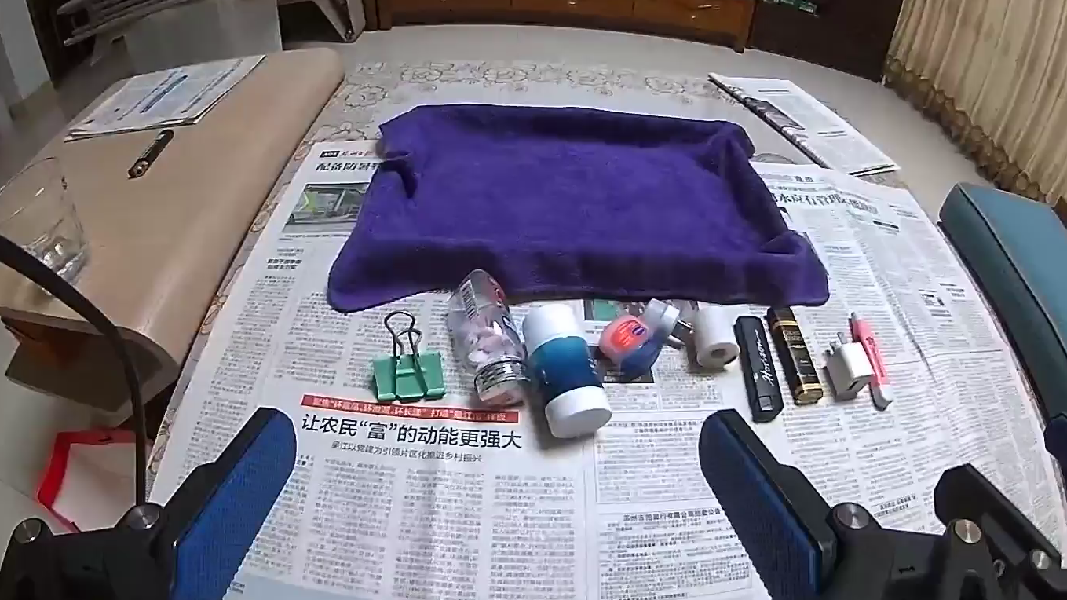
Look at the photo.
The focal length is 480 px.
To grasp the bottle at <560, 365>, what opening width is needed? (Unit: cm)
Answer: 3.4 cm.
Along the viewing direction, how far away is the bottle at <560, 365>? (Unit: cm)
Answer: 26.1 cm.
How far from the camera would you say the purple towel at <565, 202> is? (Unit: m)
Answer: 0.405 m.
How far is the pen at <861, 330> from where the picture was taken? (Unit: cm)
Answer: 30.2 cm.
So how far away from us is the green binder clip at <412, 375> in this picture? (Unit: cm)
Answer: 27.9 cm.
